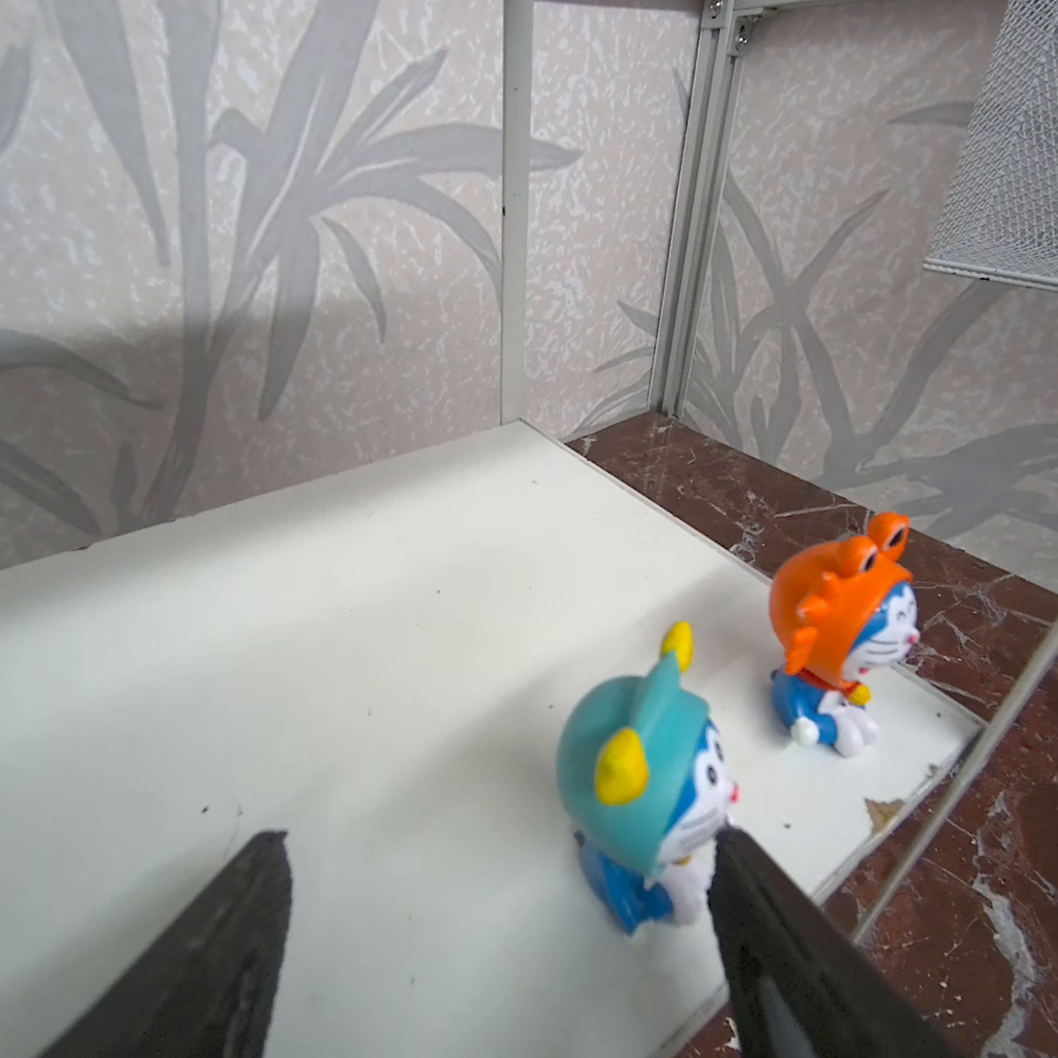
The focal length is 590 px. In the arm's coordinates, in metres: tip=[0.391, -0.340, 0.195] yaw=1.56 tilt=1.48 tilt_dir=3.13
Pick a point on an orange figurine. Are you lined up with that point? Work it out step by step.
Orange figurine: at (840, 622)
Spot straight below the gripper: (496, 943)
Gap right in the image ≈ 0.069 m
Gap up in the image ≈ 0.038 m
Image right, in the arm's axes = (cos(yaw), sin(yaw)) = (cos(1.56), sin(1.56)) = (0.011, 1.000)
Image up, in the arm's axes = (-sin(yaw), cos(yaw)) = (-1.000, 0.011)
Move = gap right × image right + gap up × image up = 0.069 × (0.011, 1.000) + 0.038 × (-1.000, 0.011) = (-0.037, 0.069) m
New position = tip + move = (0.391, -0.340) + (-0.037, 0.069) = (0.354, -0.271) m
Distance to move = √((-0.037)² + 0.069²) = 0.078 m
Lined up (within 0.02 m)? 0.078 ≥ 0.02, so no
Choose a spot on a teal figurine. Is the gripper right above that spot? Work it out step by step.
Teal figurine: at (642, 787)
Spot straight below the gripper: (496, 943)
Gap right in the image ≈ 0.022 m
Gap up in the image ≈ 0.005 m
Image right, in the arm's axes = (cos(yaw), sin(yaw)) = (cos(1.56), sin(1.56)) = (0.011, 1.000)
Image up, in the arm's axes = (-sin(yaw), cos(yaw)) = (-1.000, 0.011)
Move = gap right × image right + gap up × image up = 0.022 × (0.011, 1.000) + 0.005 × (-1.000, 0.011) = (-0.005, 0.022) m
New position = tip + move = (0.391, -0.340) + (-0.005, 0.022) = (0.386, -0.318) m
Distance to move = √((-0.005)² + 0.022²) = 0.023 m
Lined up (within 0.02 m)? 0.023 ≥ 0.02, so no
